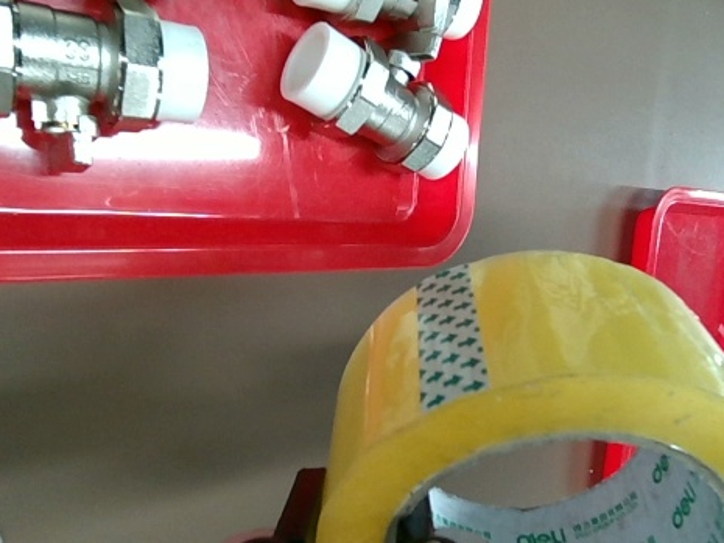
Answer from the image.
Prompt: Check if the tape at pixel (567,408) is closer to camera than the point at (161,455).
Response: Yes

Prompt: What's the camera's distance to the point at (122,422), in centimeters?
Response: Roughly 30.4cm from the viewpoint.

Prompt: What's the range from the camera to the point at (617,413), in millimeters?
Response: About 107mm from the camera.

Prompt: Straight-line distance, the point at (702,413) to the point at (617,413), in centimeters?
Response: About 1.6cm apart.

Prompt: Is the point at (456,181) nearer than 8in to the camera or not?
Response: No

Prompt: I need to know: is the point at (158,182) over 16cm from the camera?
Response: Yes

